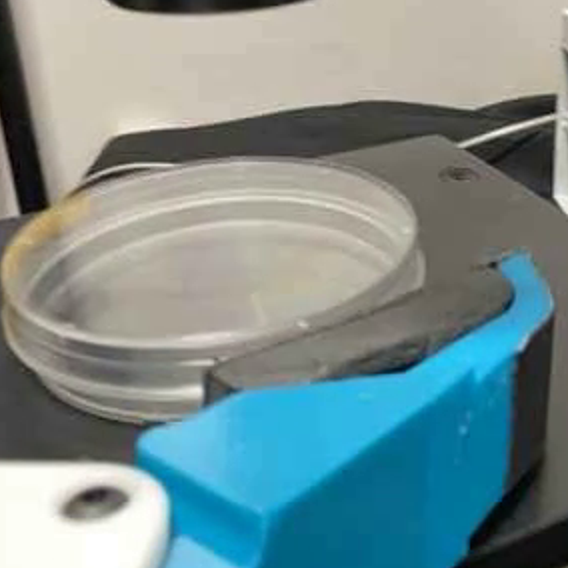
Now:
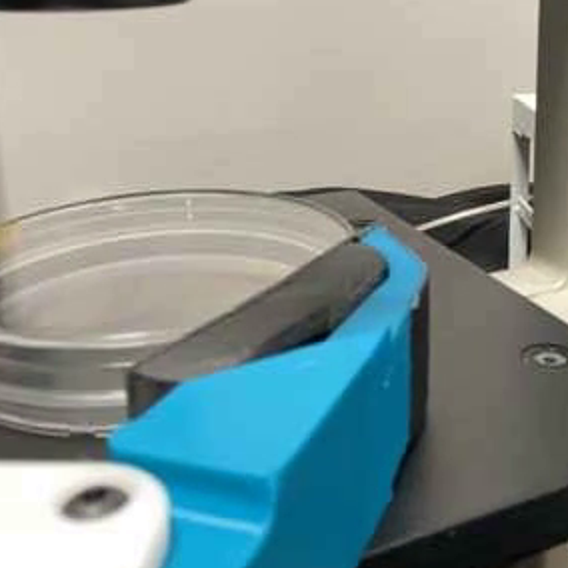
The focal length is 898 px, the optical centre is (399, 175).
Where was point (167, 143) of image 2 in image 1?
[208, 56]
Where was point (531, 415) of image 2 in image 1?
out of view
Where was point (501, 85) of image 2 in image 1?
out of view
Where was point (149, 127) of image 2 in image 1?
[189, 41]
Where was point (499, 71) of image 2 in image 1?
out of view
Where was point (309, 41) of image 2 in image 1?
out of view
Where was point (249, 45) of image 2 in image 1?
out of view
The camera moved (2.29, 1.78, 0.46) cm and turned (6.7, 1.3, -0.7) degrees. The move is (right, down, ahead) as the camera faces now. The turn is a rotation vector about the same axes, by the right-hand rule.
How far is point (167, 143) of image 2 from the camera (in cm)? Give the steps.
In image 1: (208, 56)
Lens distortion: small
Without the rotation = (208, 56) rotated by (-6.7, -1.3, 0.7) degrees = (189, 159)
Parallax in x = 189 - 167 = 22 px
Pixels from centre = 189 - 399 = -210 px
Depth = (focal length * move right - pixels from centre * move ahead) / parallax = (898 * 2.29 - (-210) * 0.46) / 22 = (2056.42 - (-96.6)) / 22 = 2153.02 / 22 = 97.9 cm
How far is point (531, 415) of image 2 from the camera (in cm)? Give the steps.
In image 1: out of view, so can't triangulate
Estimated depth ~ 17.5 cm
